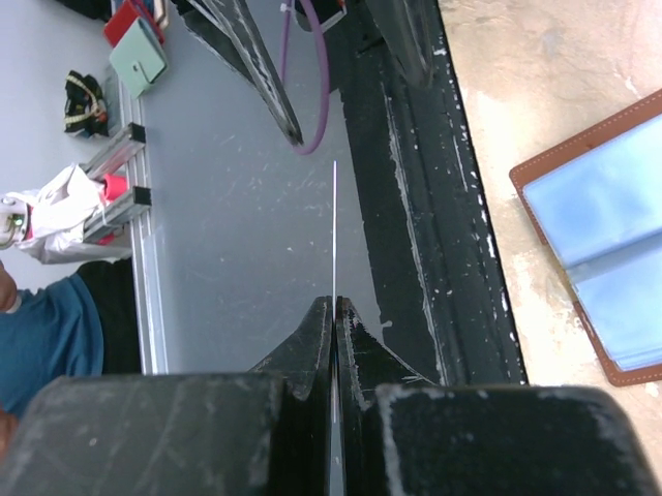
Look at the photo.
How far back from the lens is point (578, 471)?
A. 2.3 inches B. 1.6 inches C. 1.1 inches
C
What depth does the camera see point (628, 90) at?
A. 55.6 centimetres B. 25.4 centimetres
B
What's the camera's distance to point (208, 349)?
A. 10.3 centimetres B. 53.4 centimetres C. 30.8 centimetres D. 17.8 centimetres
B
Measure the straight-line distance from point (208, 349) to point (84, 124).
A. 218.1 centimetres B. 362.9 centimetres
A
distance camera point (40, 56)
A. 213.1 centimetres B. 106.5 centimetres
A
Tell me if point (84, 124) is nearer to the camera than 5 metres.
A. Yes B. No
A
